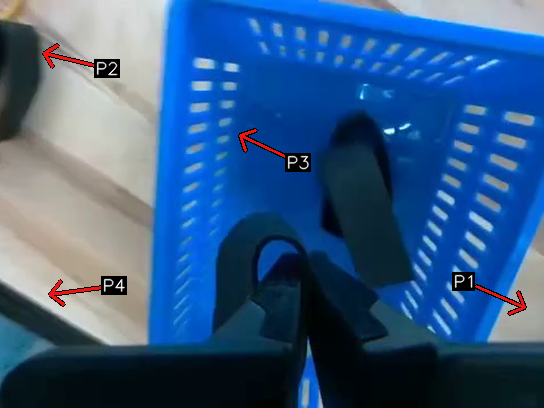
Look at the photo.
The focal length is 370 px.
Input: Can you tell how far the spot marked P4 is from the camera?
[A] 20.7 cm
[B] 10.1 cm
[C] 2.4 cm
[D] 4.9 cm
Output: [A] 20.7 cm
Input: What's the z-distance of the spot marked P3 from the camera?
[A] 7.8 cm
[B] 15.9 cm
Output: [B] 15.9 cm
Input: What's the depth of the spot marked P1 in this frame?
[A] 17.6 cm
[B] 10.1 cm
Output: [A] 17.6 cm
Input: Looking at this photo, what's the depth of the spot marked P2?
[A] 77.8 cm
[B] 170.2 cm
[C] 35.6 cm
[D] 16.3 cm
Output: [D] 16.3 cm
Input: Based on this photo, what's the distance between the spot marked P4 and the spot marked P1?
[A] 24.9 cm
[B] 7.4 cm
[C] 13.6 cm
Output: [A] 24.9 cm
